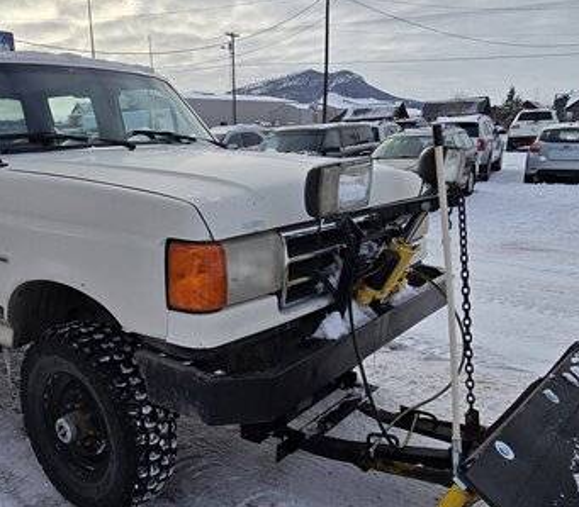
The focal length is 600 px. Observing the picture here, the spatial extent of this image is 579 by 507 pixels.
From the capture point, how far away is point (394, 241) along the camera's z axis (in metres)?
3.08

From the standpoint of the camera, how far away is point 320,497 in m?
2.89

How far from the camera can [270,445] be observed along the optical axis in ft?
11.1

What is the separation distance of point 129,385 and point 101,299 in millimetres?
385

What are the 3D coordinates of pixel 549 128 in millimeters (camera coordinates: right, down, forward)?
(6046, -2931, 15390)

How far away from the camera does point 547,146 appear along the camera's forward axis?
1502cm

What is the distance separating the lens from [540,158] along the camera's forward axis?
15109mm

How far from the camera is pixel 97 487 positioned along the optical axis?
2.55 metres

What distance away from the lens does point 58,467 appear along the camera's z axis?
270cm

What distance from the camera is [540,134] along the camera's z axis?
50.8 ft

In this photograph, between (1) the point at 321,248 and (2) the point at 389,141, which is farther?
(2) the point at 389,141

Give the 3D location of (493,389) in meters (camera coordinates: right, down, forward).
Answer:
(1.28, 0.88, 4.02)

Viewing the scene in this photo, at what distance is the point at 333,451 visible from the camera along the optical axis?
2.51 m

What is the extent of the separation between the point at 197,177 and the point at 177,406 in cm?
94

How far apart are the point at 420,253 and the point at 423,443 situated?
1.04 meters

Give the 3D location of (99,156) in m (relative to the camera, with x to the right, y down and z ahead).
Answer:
(-0.98, -0.49, 3.02)

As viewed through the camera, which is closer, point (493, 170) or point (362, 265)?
point (362, 265)

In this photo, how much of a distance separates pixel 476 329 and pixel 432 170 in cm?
305

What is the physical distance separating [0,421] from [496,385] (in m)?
3.15

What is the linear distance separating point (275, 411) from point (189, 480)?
1078 mm

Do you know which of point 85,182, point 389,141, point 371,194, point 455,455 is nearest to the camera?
point 455,455

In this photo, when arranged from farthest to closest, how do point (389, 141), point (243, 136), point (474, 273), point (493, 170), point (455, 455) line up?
point (493, 170) > point (243, 136) > point (389, 141) > point (474, 273) > point (455, 455)
